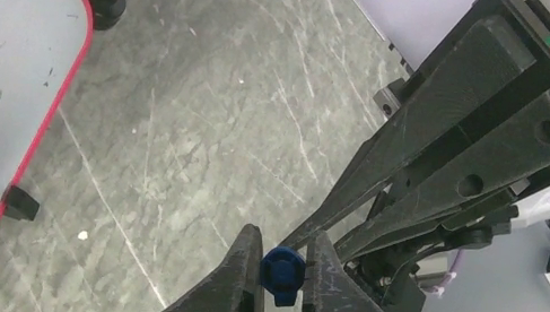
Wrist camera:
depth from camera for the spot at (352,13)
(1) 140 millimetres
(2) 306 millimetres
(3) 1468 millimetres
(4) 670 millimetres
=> (4) 670 millimetres
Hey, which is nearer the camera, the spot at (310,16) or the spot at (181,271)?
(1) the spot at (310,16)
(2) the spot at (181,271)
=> (2) the spot at (181,271)
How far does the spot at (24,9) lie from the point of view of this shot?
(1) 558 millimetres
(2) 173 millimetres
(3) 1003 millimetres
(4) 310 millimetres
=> (4) 310 millimetres
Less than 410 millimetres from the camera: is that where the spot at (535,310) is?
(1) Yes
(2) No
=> (2) No
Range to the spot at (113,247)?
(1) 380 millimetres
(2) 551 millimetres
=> (1) 380 millimetres
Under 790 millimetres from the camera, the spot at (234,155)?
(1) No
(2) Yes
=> (2) Yes
